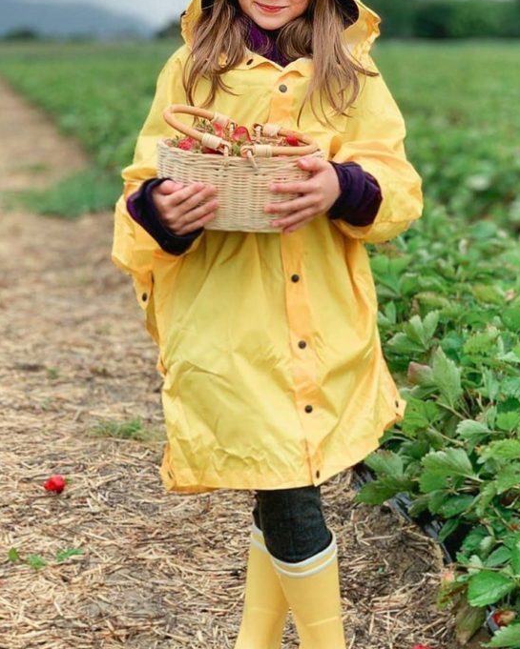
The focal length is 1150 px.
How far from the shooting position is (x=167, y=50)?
50533mm

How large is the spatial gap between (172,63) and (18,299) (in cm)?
409

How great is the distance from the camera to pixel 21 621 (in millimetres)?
3001

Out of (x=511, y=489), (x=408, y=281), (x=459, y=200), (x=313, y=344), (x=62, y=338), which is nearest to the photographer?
(x=313, y=344)

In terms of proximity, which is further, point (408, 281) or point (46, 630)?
point (408, 281)

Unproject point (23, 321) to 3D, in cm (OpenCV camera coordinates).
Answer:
(-120, -2, 588)

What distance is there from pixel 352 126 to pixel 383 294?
4.90 ft

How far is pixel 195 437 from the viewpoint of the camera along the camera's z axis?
2365 mm

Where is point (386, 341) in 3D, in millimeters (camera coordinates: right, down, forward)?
(405, 55, 3675)

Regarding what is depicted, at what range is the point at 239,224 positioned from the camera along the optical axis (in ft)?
7.30

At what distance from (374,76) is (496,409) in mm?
967

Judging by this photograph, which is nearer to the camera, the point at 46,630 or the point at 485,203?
the point at 46,630

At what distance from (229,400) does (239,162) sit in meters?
0.49

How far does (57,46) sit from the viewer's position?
7480 cm

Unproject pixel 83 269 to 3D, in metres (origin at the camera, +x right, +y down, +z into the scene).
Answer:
(-1.12, -0.35, 7.34)

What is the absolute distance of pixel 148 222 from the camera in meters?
2.30

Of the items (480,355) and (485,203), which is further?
(485,203)

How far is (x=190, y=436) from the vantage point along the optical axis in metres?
2.37

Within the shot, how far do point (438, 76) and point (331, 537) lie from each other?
19670mm

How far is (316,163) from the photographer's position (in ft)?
7.27

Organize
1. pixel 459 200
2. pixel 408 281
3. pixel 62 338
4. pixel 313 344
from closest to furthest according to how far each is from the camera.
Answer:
pixel 313 344 → pixel 408 281 → pixel 62 338 → pixel 459 200

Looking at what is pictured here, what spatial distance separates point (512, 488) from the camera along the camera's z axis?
286 cm

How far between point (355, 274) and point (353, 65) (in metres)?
0.45
